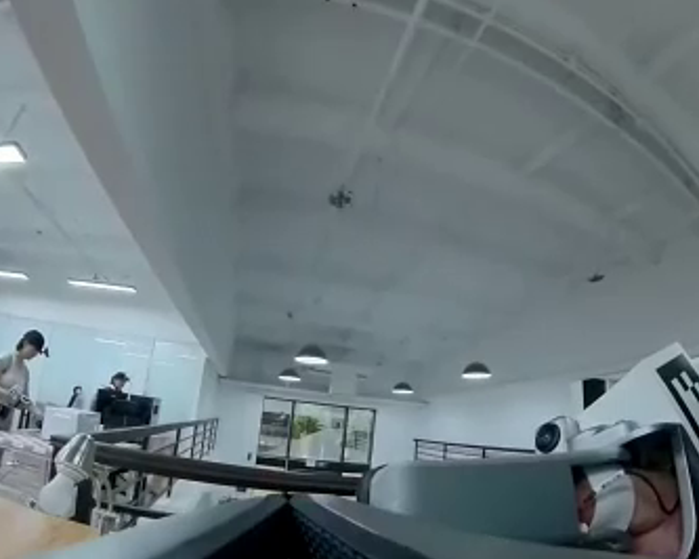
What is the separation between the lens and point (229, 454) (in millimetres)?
5747

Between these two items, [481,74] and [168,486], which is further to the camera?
[168,486]

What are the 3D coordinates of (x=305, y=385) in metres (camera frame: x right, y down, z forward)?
(-0.943, 2.348, 6.710)

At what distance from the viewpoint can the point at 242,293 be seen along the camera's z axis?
18.988ft

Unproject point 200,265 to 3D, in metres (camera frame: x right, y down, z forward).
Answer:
(-1.320, -0.155, 2.650)

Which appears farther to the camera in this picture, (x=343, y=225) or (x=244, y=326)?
(x=244, y=326)

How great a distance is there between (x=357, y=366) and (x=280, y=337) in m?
1.938

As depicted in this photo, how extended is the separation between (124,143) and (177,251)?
3.349 ft

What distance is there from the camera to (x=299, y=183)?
336.8cm

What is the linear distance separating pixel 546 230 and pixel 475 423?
416.1 centimetres

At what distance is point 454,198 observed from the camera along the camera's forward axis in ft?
11.451

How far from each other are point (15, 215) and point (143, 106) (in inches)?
179.35

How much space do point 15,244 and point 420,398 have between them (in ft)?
28.977

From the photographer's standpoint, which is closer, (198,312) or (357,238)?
(198,312)

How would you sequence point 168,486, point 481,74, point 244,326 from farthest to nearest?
1. point 244,326
2. point 168,486
3. point 481,74

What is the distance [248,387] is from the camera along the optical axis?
6480 mm

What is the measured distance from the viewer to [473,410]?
6206 millimetres

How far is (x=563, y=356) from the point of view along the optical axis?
16.713 feet

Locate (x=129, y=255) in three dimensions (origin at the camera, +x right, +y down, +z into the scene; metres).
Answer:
(-3.619, -0.531, 4.537)

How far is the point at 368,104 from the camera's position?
252.0 cm

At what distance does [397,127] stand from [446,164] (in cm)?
64.5

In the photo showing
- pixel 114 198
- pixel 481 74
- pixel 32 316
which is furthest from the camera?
pixel 32 316

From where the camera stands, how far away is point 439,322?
643.7cm
